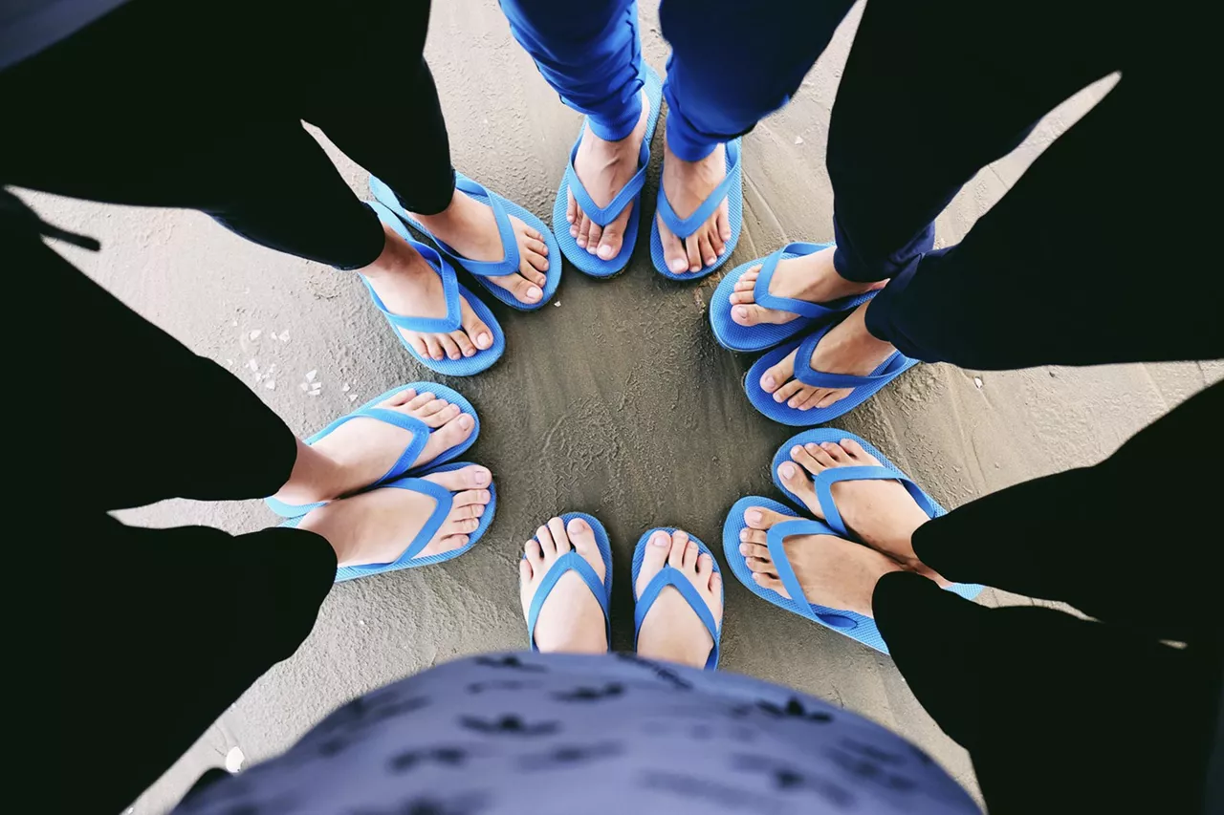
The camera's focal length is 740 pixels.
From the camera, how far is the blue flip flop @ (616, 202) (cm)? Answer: Approximately 84.7 cm
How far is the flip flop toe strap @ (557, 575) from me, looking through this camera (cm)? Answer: Approximately 81.8 cm
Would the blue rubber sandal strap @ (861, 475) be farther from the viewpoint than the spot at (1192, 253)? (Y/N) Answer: Y
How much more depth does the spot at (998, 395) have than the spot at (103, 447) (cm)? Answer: Approximately 38.8 cm
